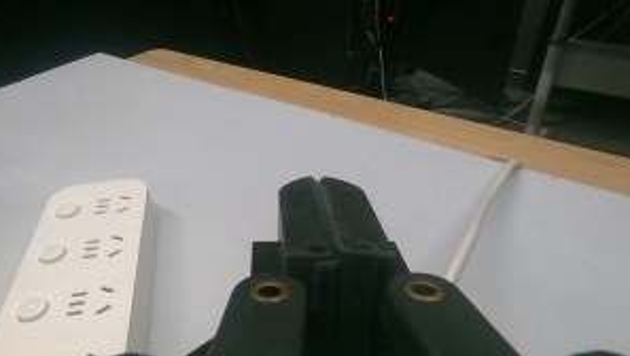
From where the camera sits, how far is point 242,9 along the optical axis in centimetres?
165.1

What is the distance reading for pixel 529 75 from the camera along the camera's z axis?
6.766ft

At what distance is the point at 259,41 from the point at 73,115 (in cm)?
132.5

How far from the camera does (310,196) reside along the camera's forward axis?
10.6 centimetres

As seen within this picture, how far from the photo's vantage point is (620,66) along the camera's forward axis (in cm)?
157.1

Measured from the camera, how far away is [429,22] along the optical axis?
2.17m

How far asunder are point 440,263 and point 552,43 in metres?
1.57

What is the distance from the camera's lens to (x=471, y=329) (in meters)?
0.06

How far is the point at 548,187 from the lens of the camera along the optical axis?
36.8 cm

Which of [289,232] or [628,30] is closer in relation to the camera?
[289,232]

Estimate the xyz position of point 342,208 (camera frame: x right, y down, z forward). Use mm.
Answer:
(5, 6, 94)

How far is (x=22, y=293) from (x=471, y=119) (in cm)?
192.4

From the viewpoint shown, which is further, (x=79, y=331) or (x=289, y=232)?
(x=79, y=331)

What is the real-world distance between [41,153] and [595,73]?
1.72 m

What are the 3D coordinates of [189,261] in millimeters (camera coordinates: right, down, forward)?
(-82, 55, 295)

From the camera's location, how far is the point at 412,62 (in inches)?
92.10

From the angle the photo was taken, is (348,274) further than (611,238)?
No

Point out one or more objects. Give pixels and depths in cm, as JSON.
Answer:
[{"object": "strip", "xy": [66, 291], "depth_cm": 23.1}]
